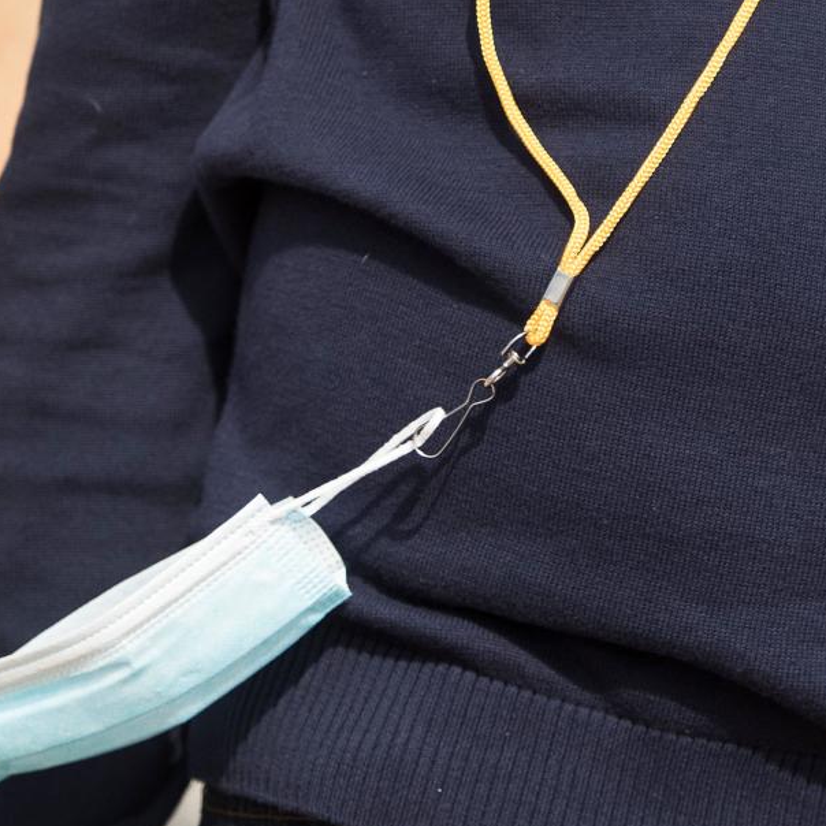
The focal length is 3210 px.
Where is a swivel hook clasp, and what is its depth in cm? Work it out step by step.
Location: (479, 394)
Endpoints: (421, 457), (524, 331)
Apparent size = √((524 − 421)² + (457 − 331)²) = 163 px
Real size ≈ 5.8 cm
Depth = focal length × real size / apparent size = 3210 × 5.8 / 163 = 114.2 cm
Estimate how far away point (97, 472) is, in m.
1.244
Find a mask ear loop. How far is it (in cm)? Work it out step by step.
Location: (375, 460)
Endpoints: (301, 509), (445, 413)
Apparent size = √((445 − 301)² + (509 − 413)²) = 173 px
Real size ≈ 6.1 cm
Depth = focal length × real size / apparent size = 3210 × 6.1 / 173 = 113.2 cm
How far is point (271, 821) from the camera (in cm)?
116.0
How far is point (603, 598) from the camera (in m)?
1.118
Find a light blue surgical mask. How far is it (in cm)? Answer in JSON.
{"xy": [138, 646], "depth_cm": 114.5}
